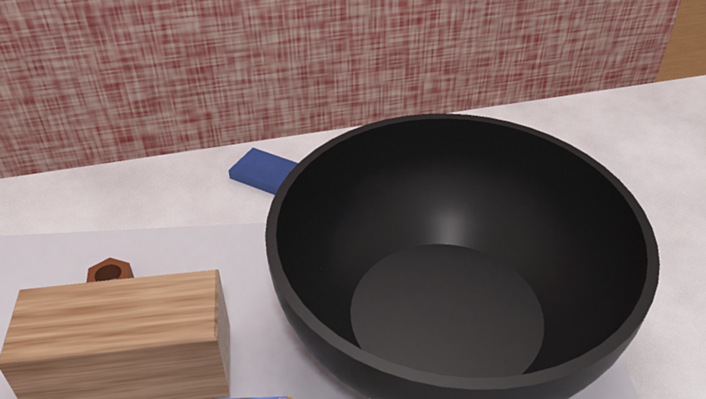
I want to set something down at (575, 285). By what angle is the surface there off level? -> 48 deg
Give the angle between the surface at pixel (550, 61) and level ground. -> 90 deg
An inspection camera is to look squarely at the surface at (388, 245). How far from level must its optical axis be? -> 50 deg
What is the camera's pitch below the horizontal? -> 42 deg
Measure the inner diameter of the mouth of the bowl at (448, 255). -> 14.5 cm
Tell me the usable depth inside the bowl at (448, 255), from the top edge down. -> 5.6 cm
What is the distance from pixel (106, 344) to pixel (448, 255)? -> 16.3 cm
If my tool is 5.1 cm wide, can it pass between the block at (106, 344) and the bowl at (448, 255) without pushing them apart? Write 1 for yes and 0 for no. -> 0
